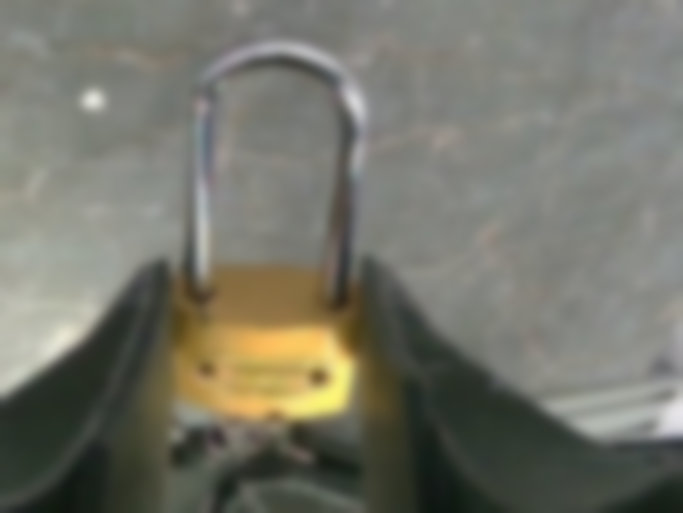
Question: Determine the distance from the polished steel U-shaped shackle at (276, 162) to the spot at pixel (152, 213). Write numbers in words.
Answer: fifty millimetres

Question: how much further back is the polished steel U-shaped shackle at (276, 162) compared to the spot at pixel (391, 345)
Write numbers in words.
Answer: two hundred twenty-three millimetres

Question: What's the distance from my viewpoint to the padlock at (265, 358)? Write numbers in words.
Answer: one hundred four millimetres

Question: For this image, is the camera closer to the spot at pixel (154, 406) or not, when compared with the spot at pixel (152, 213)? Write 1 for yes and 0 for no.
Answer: 1

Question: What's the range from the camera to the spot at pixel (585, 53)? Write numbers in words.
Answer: four hundred four millimetres

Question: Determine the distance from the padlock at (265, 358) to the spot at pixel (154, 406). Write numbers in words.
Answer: eighteen millimetres

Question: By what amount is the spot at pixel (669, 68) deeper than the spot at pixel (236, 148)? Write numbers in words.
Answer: one hundred thirty-three millimetres

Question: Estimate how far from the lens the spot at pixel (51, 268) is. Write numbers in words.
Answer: two hundred ninety-nine millimetres

